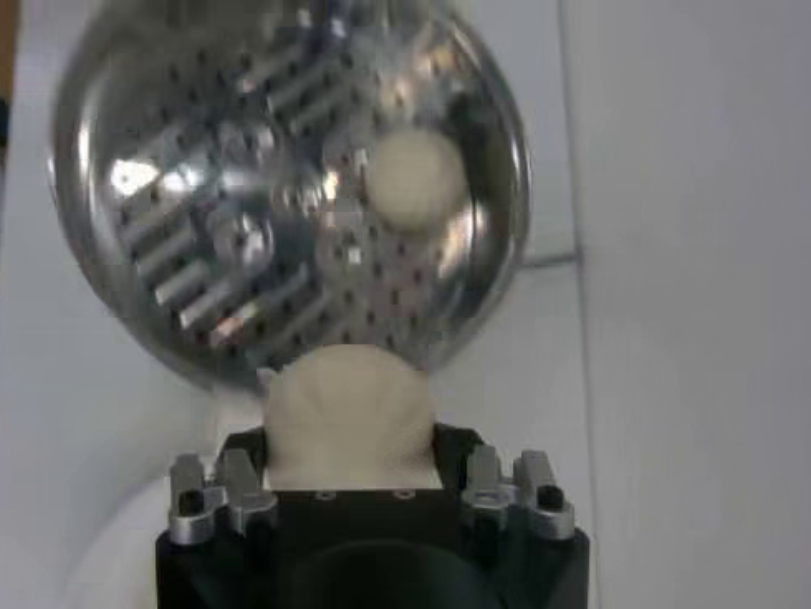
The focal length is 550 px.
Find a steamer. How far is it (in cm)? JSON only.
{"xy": [207, 249], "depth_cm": 38.0}
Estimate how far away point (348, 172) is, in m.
0.408
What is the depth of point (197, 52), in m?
0.398
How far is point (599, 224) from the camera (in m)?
0.577
